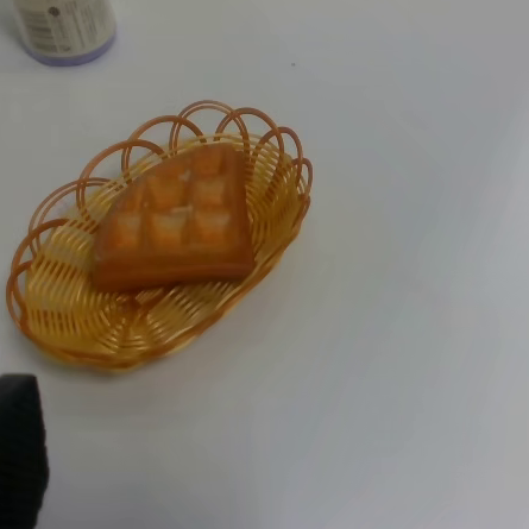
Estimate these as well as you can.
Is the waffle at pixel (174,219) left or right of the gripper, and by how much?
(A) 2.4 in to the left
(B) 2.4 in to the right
A
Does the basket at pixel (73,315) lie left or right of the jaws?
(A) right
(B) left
B
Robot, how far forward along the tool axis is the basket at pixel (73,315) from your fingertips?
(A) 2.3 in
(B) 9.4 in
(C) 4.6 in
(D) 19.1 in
B
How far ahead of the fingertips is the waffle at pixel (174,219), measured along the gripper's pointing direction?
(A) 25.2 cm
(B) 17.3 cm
A
